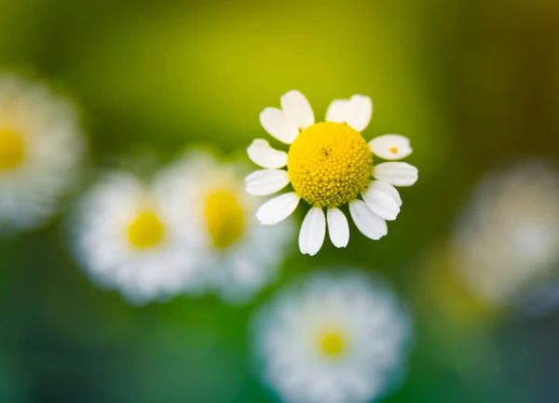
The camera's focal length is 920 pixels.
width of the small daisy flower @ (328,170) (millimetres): 17
